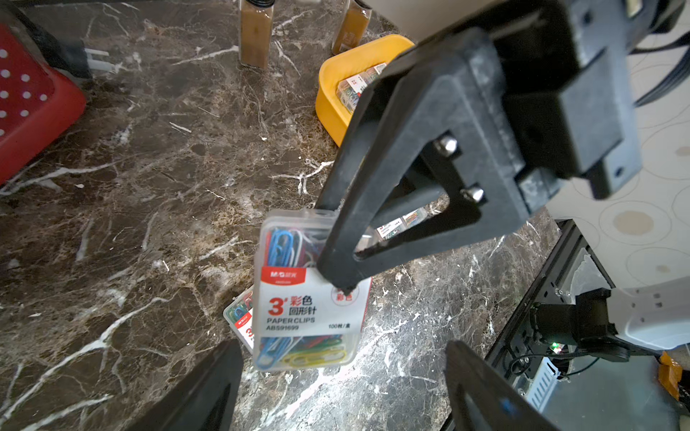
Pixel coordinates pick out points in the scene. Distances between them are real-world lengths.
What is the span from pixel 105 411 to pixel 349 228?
304 millimetres

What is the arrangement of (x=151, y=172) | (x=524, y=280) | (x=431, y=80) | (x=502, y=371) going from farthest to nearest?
(x=524, y=280) → (x=502, y=371) → (x=151, y=172) → (x=431, y=80)

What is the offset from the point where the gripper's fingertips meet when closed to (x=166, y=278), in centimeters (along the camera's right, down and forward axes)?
(-19.3, 1.5, 17.0)

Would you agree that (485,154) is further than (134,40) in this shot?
No

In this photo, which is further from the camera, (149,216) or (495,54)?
(149,216)

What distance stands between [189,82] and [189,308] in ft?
0.93

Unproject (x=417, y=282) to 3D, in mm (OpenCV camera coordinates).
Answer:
(122, 101, 390)

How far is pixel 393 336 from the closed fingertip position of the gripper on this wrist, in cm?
28.7

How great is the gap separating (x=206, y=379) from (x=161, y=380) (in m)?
0.25

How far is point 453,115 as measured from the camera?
7.2 centimetres

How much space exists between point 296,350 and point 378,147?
0.09 m

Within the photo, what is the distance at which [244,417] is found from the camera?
259mm

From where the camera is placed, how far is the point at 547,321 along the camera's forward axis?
427 millimetres

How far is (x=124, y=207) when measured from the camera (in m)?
0.27

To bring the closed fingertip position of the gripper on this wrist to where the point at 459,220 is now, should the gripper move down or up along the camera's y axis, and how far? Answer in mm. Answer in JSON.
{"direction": "up", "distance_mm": 49}

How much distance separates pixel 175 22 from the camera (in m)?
0.35

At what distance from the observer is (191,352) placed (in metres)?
0.26

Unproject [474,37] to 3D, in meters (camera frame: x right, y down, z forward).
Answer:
(0.039, -0.048, 0.070)

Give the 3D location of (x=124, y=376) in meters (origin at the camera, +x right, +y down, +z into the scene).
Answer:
(-0.210, 0.146, 0.232)

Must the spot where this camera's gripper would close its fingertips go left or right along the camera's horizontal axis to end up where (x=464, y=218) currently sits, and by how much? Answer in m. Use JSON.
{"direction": "right", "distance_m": 0.048}

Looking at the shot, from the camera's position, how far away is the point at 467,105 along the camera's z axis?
71 millimetres

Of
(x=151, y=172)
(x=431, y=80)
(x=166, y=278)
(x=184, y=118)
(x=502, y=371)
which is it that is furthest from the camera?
(x=502, y=371)

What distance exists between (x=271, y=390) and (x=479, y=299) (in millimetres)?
363

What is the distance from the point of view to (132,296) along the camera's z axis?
251 millimetres

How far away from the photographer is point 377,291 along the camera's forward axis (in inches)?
14.10

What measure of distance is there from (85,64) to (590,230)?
0.98 m

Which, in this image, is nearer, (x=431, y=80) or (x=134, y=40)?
(x=431, y=80)
